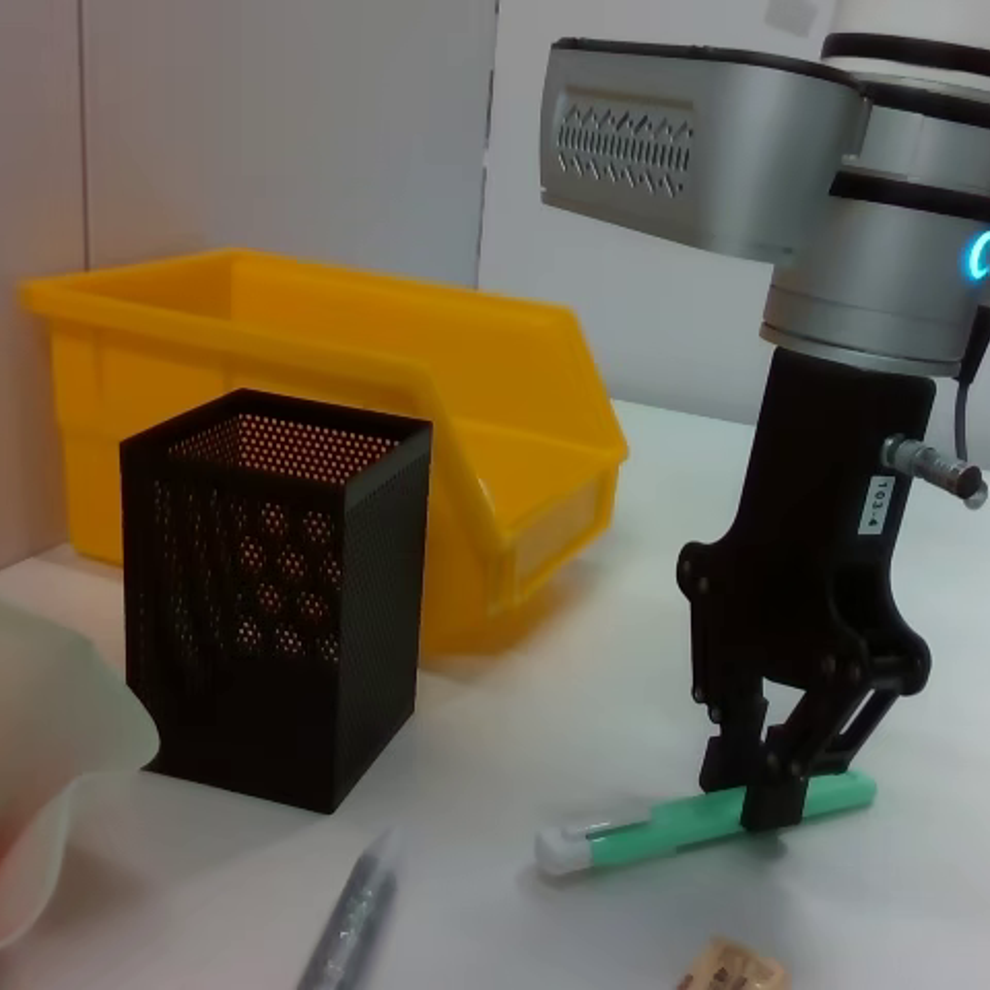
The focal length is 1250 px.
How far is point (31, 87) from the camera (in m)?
0.496
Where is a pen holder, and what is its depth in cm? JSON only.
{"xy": [275, 599], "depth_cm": 36.9}
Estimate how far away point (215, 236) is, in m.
0.624
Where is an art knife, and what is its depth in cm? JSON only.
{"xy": [644, 836], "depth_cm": 37.4}
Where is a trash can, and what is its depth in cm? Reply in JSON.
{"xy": [316, 351], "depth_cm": 45.7}
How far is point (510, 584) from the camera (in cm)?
47.2
